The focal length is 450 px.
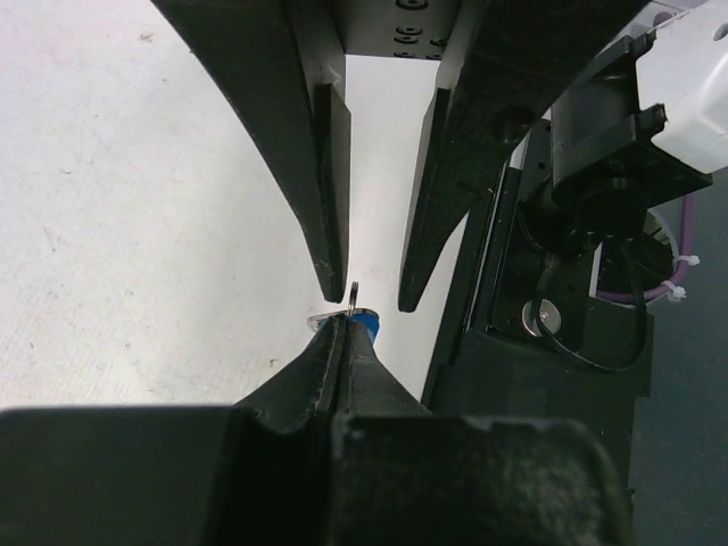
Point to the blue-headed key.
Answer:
[364,323]

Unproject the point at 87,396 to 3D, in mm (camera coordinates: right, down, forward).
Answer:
(-184, 79, 297)

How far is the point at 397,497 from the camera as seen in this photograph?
3.0cm

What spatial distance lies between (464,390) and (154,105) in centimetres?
33.9

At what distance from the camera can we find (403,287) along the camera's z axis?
5.51 inches

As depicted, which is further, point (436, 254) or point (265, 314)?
point (265, 314)

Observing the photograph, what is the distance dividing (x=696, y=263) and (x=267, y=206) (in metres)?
0.34

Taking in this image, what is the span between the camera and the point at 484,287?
1.119ft

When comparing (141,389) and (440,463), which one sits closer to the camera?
(440,463)

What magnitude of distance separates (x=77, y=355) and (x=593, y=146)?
34.6 centimetres

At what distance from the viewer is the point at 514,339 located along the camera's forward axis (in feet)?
1.08

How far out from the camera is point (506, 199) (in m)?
0.36

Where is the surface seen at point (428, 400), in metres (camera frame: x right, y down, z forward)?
(0.047, 0.086, 0.315)

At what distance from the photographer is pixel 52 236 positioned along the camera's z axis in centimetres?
33.1

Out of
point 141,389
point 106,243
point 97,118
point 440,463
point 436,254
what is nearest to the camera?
point 440,463

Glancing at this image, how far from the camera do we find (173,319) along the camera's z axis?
31.8cm

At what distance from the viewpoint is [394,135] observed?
0.38 metres

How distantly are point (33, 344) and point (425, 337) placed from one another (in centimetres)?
27.4
